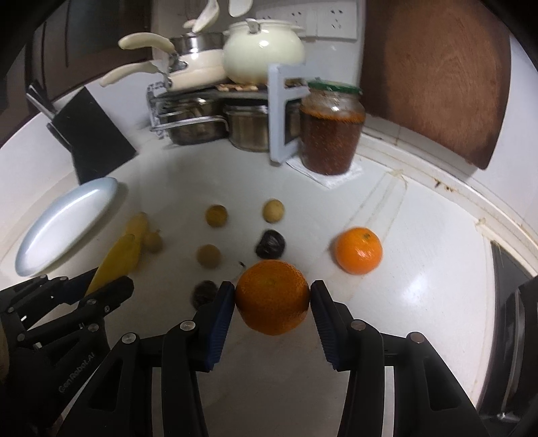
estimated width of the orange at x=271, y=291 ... 4.2 cm.
